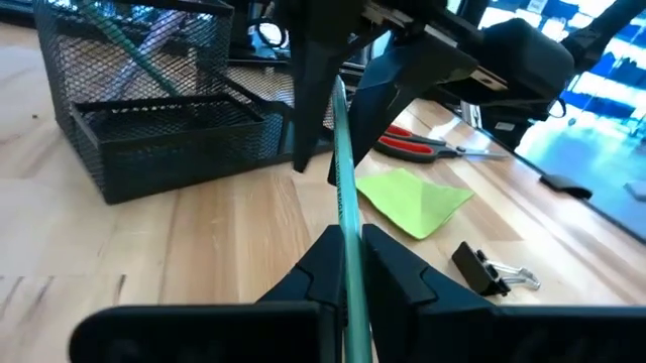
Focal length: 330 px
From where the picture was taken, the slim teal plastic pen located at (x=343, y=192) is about 120 mm away.
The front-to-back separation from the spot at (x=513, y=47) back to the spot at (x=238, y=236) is 48 mm.
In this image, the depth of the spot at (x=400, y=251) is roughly 83 mm.
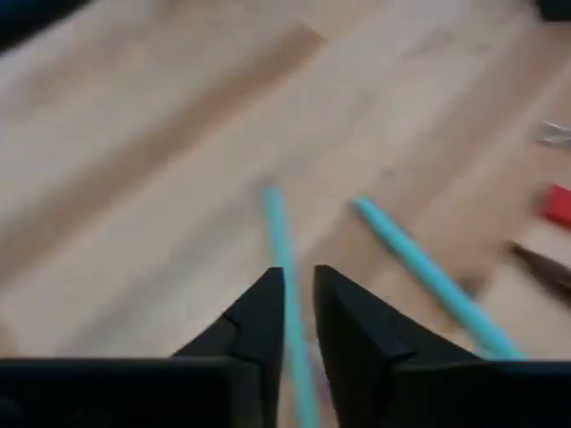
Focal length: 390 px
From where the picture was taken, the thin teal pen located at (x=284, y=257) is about 214 mm away.
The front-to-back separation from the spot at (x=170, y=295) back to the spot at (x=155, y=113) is 54 mm.
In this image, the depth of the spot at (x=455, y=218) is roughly 231 mm.
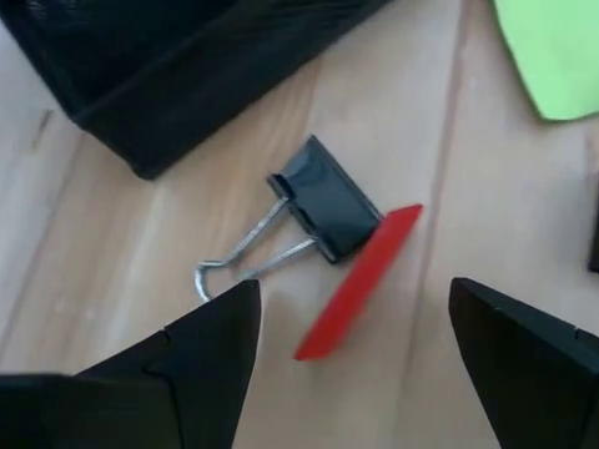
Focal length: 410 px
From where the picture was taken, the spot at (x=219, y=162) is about 138 mm away.
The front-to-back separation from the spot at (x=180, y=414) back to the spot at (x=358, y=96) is 77 mm.
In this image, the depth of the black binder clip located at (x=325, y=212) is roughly 120 mm.
